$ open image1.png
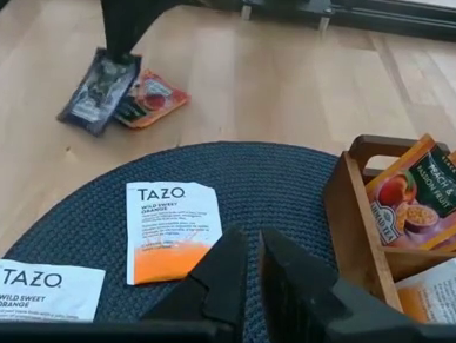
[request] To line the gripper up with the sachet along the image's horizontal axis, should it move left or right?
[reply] left
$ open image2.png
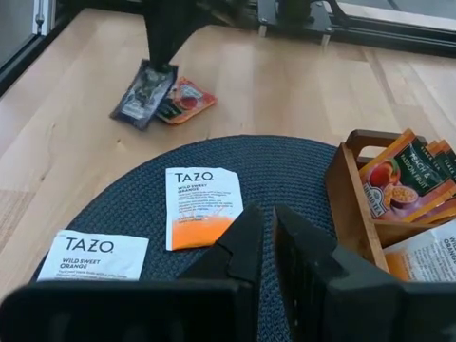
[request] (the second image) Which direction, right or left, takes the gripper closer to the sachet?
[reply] left
